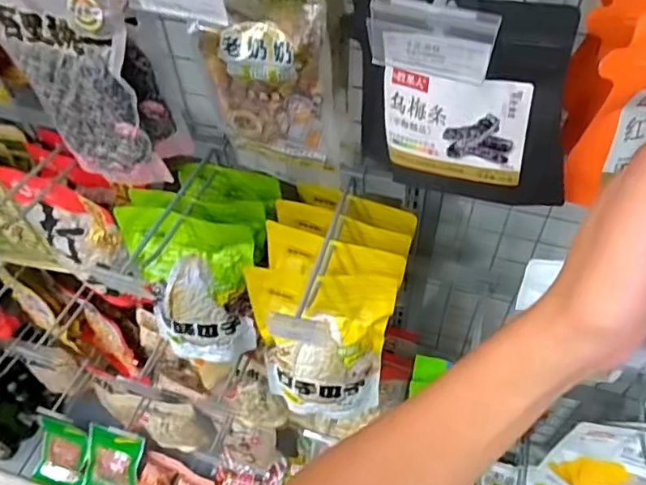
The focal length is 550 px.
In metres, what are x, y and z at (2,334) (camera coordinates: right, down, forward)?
(-0.670, 0.194, 1.190)

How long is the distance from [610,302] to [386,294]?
15.61 inches

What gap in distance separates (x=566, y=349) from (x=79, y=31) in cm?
42.2

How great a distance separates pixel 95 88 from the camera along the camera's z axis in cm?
48.3

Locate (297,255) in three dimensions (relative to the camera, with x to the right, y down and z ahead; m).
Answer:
(-0.033, 0.018, 0.714)

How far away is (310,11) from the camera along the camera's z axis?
0.395 meters

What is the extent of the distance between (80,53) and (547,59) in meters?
0.361

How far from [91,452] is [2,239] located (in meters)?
0.793

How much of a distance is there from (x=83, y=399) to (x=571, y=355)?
156.9 centimetres

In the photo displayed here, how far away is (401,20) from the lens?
0.882 ft

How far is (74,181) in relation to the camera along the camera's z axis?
79.0cm

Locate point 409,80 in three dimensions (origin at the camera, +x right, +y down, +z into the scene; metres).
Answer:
(0.062, -0.115, 0.398)

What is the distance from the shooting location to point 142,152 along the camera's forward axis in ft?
1.733

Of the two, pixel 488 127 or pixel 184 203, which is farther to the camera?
pixel 184 203

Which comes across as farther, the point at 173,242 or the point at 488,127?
the point at 173,242

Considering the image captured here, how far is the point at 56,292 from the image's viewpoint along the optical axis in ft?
3.582

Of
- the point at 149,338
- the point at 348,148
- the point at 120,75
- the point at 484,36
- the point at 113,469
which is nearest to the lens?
the point at 484,36

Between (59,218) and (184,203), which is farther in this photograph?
(59,218)

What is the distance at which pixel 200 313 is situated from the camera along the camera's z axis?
75.9 centimetres

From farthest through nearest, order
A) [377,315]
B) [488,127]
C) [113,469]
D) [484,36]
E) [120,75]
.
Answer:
[113,469] → [377,315] → [120,75] → [488,127] → [484,36]

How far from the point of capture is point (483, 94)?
0.372 meters

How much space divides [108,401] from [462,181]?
1.150m

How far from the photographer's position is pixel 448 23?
262 mm
